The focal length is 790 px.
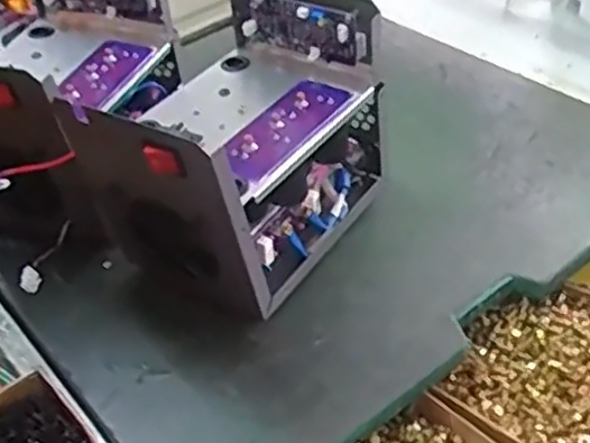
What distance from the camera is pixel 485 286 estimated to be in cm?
64.8

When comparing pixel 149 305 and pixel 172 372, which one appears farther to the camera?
pixel 149 305

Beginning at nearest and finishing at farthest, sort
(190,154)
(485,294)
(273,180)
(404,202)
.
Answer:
(190,154)
(273,180)
(485,294)
(404,202)

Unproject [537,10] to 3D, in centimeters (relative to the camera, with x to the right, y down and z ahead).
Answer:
(32.4, -28.1, 104.6)

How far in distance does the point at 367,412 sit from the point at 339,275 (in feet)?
0.448

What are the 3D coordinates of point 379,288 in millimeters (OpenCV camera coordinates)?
(70, 56, 653)

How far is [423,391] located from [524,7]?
64.3cm

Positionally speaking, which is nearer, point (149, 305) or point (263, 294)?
point (263, 294)

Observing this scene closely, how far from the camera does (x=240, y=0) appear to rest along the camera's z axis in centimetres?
70.4

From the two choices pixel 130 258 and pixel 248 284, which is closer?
pixel 248 284

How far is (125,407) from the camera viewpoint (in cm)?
59.5

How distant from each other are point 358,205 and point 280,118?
0.129m

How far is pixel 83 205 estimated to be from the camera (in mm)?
686

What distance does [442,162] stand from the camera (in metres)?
0.784

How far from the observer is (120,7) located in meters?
0.787

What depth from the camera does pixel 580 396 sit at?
60.1 cm

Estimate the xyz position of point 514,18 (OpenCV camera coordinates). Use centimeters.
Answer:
(29.4, -27.2, 105.0)

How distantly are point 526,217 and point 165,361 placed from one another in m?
0.341

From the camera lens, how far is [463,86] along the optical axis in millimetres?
889

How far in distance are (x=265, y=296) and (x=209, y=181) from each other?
4.77 inches

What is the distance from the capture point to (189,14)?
109.6 centimetres

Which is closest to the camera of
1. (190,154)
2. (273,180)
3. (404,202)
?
(190,154)

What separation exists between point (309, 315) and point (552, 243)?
0.221 metres
